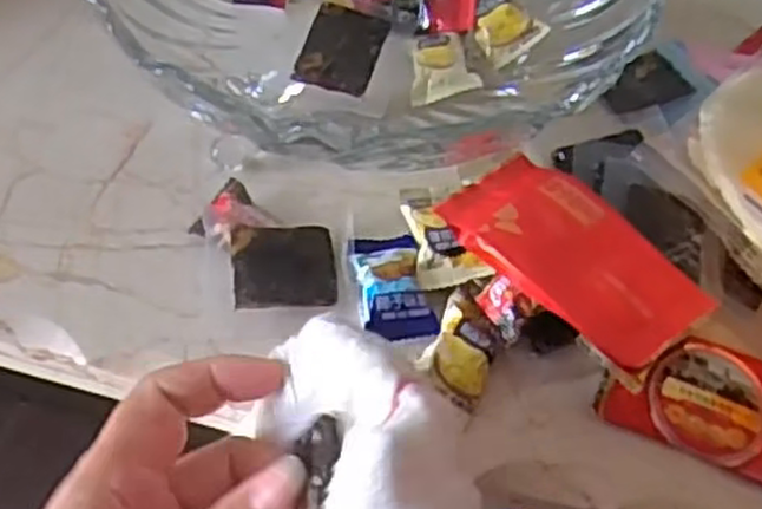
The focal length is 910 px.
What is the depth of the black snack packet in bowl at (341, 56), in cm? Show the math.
Edge pixels: (357, 10), (325, 89)
Actual span ~ 3.6 cm
Apparent span = sqrt((357 - 325)**2 + (89 - 10)**2) = 85 px
Depth = focal length * actual span / apparent span = 910 * 3.6 / 85 = 38.5 cm
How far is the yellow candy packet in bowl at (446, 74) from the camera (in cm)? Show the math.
Edge pixels: (411, 85), (483, 85)
Actual span ~ 3.1 cm
Apparent span = 483 - 411 = 72 px
Depth = focal length * actual span / apparent span = 910 * 3.1 / 72 = 39.2 cm
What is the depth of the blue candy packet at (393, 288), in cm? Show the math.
Edge pixels: (384, 239), (403, 340)
Actual span ~ 4.1 cm
Apparent span = sqrt((403 - 384)**2 + (340 - 239)**2) = 103 px
Depth = focal length * actual span / apparent span = 910 * 4.1 / 103 = 36.2 cm
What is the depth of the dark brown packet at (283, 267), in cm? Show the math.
Edge pixels: (231, 266), (336, 266)
Actual span ~ 4.2 cm
Apparent span = 336 - 231 = 105 px
Depth = focal length * actual span / apparent span = 910 * 4.2 / 105 = 36.4 cm
